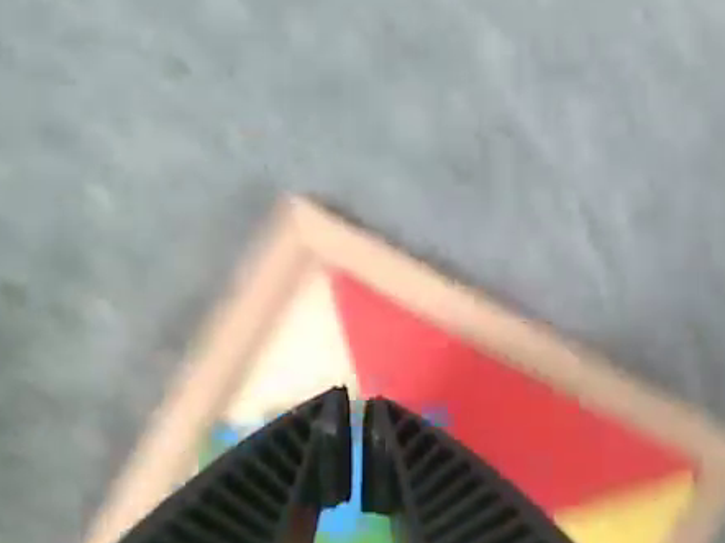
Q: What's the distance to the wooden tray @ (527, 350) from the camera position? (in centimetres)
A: 16.6 centimeters
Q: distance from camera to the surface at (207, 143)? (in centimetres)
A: 17.2 centimeters
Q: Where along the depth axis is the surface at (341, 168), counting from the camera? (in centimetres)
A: 17.2 centimeters
